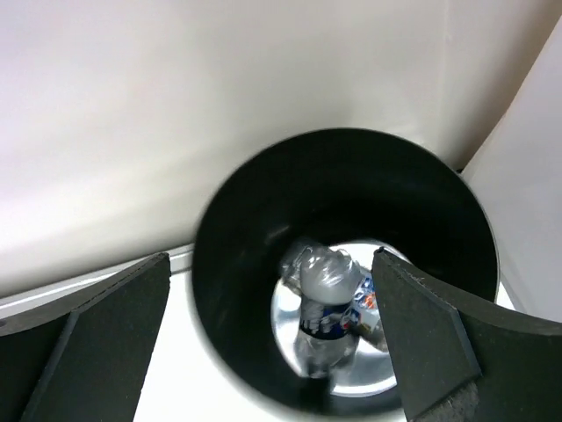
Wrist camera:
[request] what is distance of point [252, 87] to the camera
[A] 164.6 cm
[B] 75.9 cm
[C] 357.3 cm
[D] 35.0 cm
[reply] [D]
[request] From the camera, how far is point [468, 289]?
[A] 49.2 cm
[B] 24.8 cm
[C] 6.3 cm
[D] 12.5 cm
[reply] [B]
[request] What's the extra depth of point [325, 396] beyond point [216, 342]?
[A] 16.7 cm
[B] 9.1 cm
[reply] [A]
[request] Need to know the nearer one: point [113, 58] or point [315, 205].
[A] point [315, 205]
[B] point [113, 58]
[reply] [B]
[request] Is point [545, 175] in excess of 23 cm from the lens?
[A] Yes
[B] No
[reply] [A]
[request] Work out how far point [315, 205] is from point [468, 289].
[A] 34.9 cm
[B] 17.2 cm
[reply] [B]
